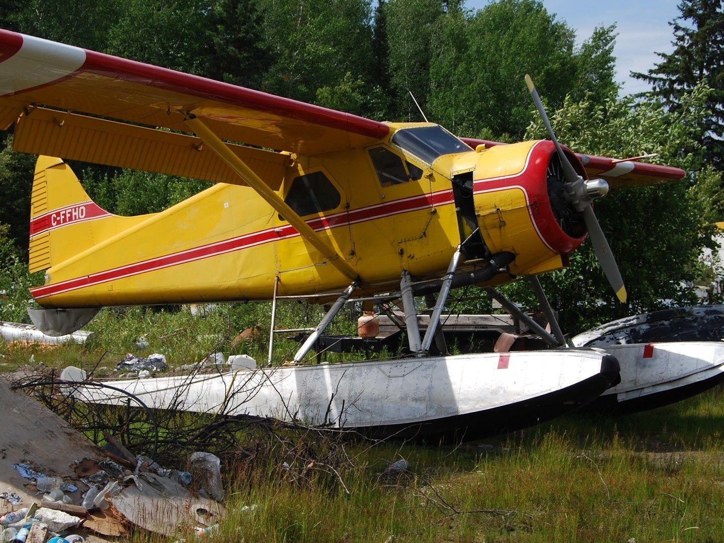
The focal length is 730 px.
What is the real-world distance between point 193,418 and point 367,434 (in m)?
1.47

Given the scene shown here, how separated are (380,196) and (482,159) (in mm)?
1065

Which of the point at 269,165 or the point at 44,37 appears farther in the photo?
the point at 44,37

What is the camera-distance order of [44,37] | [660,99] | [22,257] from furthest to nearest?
[44,37] → [22,257] → [660,99]

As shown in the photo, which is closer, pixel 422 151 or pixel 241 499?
pixel 241 499

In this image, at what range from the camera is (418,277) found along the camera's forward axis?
693 centimetres

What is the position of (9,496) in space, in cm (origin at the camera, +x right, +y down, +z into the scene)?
(-196, 125, 407)

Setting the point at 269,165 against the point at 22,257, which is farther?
the point at 22,257

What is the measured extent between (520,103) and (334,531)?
34.9m

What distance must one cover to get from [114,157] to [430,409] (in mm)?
4156

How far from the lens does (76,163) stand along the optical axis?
32.4 meters

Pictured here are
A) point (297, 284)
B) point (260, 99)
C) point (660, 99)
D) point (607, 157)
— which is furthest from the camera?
point (660, 99)

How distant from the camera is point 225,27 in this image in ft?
101

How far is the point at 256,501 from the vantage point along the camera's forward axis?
4.24 m

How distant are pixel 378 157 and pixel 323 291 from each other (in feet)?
4.90

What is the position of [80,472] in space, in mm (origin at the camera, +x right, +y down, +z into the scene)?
(-1740, 1240, 4520)

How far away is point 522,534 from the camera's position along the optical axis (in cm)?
411

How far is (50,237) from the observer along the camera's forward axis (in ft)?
32.6

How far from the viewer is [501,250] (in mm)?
6407

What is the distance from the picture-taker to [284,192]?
782cm

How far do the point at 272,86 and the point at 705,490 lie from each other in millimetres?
30912

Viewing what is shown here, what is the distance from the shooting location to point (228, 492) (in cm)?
458

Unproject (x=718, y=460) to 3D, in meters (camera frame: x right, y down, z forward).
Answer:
(2.76, 1.46, 5.71)
